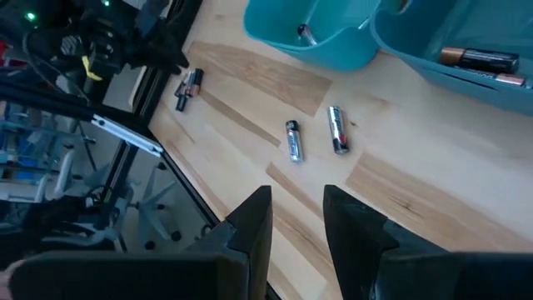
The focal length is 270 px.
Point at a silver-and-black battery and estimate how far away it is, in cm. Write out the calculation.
Location: (291, 125)
Edge pixels: (291, 120), (297, 162)
Size in pixels = √((297 - 291)² + (162 - 120)²) = 42 px
Physical size ≈ 5.0 cm
Distance from the camera = focal length · physical size / size in pixels = 270 · 5.0 / 42 = 32.1 cm
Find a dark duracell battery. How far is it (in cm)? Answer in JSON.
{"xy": [485, 61], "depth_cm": 19.8}
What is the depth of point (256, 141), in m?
0.37
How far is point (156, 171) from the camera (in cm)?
219.9
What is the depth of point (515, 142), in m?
0.19
